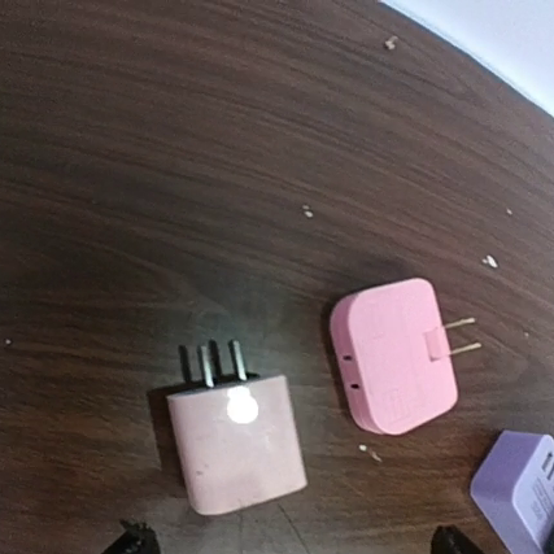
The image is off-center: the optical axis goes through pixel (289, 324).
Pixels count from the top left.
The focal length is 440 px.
Input: Please provide the x, y, z coordinates, in millimetres, of the brighter pink adapter in a frame centered at the closed fingertips of the gripper and aligned with the camera (x right, y down, z forward).
Output: (44, -39, 93)
Input: Relative to the gripper's fingertips, what are the x, y and z of the pale pink plug? Camera axes x right, y down, z forward; units millimetres.
Output: (-18, -12, 48)
